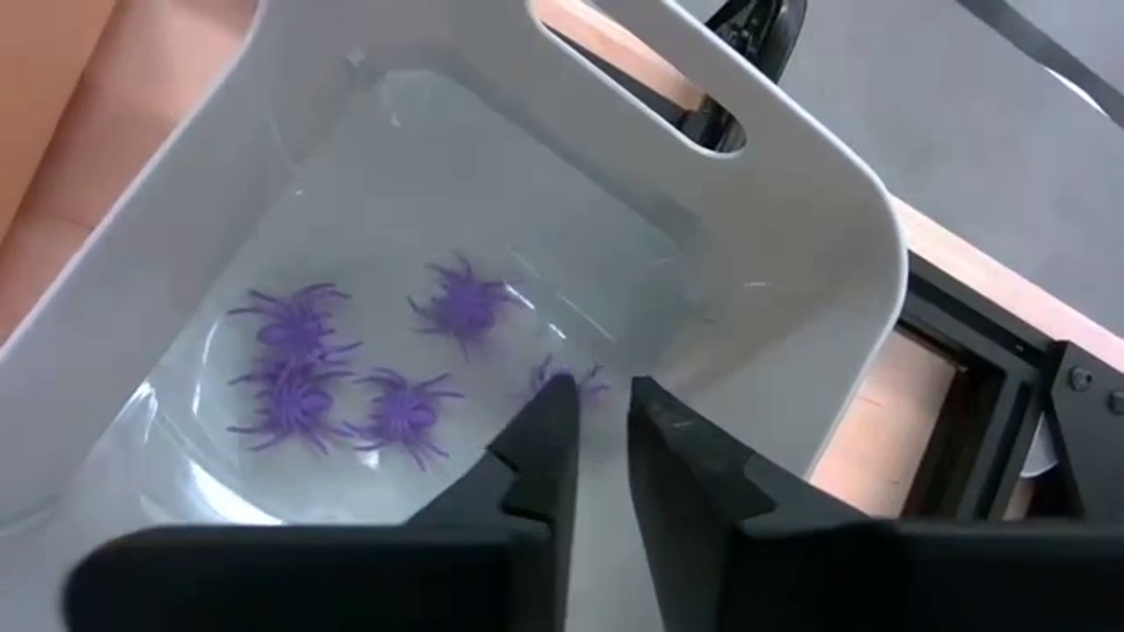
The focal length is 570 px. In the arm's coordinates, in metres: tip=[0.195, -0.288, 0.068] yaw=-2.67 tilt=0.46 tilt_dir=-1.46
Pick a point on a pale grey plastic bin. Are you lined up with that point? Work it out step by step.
Pale grey plastic bin: pixel (826, 229)
Going straight down, the gripper lands at: (553, 387)
Error right in the image ≈ 0.049 m
Error up in the image ≈ 0.038 m
Image right, in the arm's axes = (cos(yaw), sin(yaw)) = (cos(-2.67), sin(-2.67)) = (-0.891, -0.454)
Image up, in the arm's axes = (-sin(yaw), cos(yaw)) = (0.454, -0.891)
Move = error right * image right + error up * image up = 0.049 * (-0.891, -0.454) + 0.038 * (0.454, -0.891) = (-0.026, -0.056) m
Target = tip + move = (0.195, -0.288) + (-0.026, -0.056) = (0.169, -0.344) m
Length of the move = sqrt((-0.026)^2 + (-0.056)^2) = 0.062 m
Lined up (within 0.02 m)? 0.062 >= 0.02, so no
